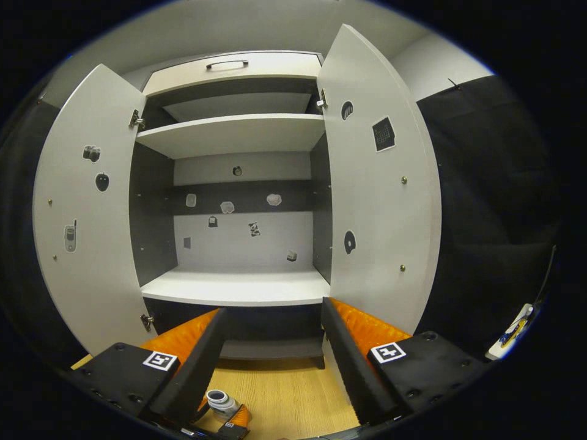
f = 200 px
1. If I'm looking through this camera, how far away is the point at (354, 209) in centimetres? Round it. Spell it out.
Twenty-nine centimetres.
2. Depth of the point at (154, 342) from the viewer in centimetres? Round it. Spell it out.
Seven centimetres.
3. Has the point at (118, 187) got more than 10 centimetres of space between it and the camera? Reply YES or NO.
YES.
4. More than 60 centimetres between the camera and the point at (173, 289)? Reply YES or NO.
NO.
